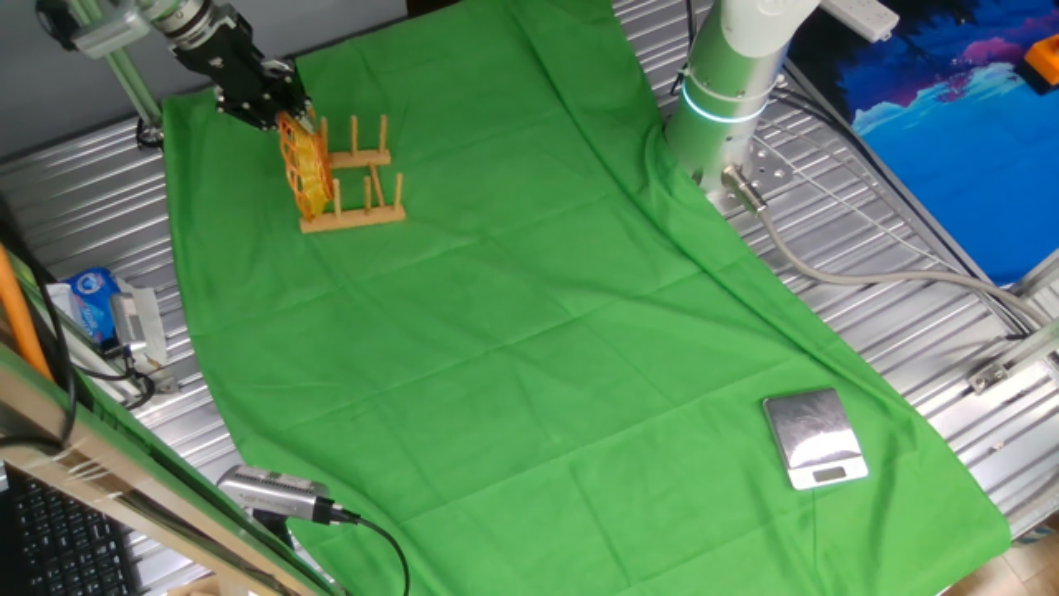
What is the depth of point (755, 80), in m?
1.011
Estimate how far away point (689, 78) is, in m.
1.071
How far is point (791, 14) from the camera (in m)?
0.907
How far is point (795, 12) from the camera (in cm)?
90.4
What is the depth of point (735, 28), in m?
0.935
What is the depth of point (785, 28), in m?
0.930
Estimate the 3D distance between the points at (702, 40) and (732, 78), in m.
0.064
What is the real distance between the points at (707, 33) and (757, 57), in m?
0.072
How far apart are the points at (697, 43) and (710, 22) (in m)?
0.049
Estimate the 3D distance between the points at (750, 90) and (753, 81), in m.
0.015
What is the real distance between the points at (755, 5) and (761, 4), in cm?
0.8
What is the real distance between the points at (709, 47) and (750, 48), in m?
0.058
